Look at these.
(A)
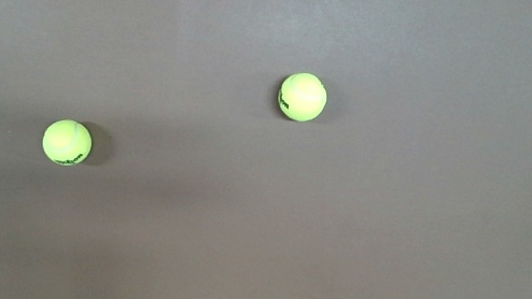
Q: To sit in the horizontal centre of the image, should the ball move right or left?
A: right
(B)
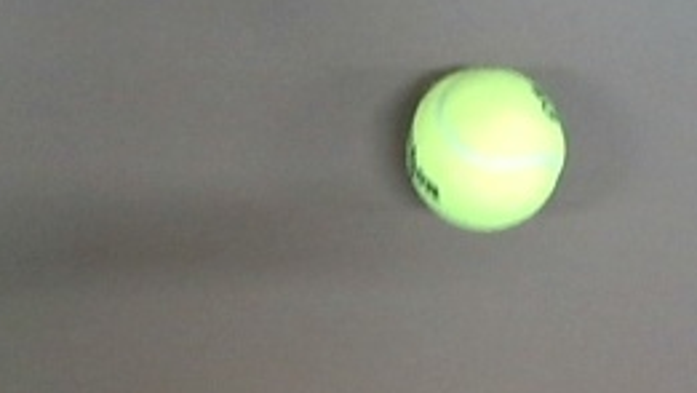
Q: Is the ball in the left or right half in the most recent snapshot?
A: right
